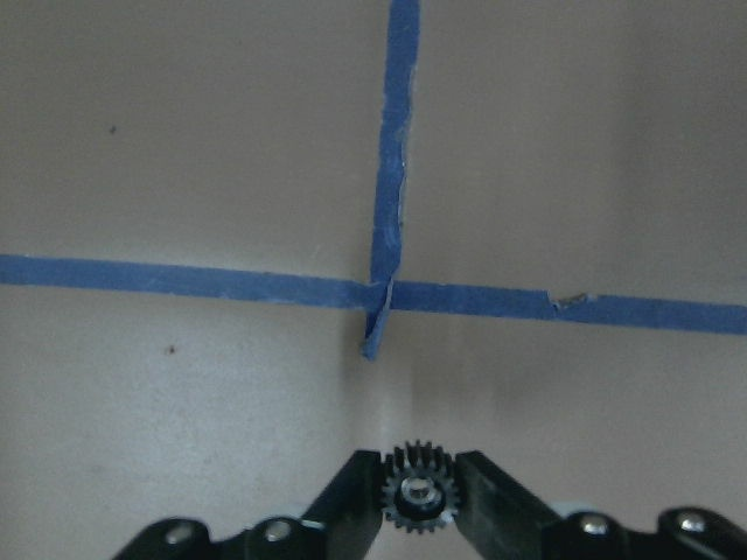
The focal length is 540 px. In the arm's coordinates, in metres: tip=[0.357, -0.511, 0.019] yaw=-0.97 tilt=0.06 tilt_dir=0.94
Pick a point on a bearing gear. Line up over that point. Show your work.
Bearing gear: at (421, 492)
Where the gripper would land: (411, 441)
Error right in the picture ≈ 0.001 m
Error up in the picture ≈ 0.005 m (measured parallel to the ground, though from here the point appears below the landing spot)
Picture right, in the arm's axes = (cos(yaw), sin(yaw)) = (cos(-0.97), sin(-0.97)) = (0.565, -0.825)
Picture up, in the arm's axes = (-sin(yaw), cos(yaw)) = (0.825, 0.565)
Move = error right · picture right + error up · picture up = 0.001 · (0.565, -0.825) + 0.005 · (0.825, 0.565) = (0.005, 0.002) m
Goal = tip + move = (0.357, -0.511) + (0.005, 0.002) = (0.362, -0.509) m
Length of the move = √(0.005² + 0.002²) = 0.005 m
Lined up before the move (within 0.02 m)? 0.005 < 0.02, so yes
